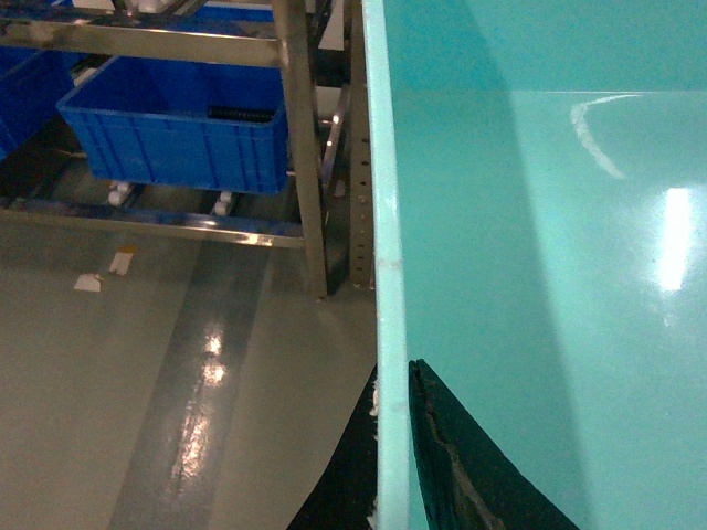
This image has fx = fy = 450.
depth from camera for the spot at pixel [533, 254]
6.6 inches.

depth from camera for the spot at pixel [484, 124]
7.3 inches.

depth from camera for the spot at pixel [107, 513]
32.7 inches.

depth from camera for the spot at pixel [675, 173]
7.2 inches.

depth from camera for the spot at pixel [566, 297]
6.3 inches.

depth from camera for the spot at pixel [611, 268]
6.5 inches.

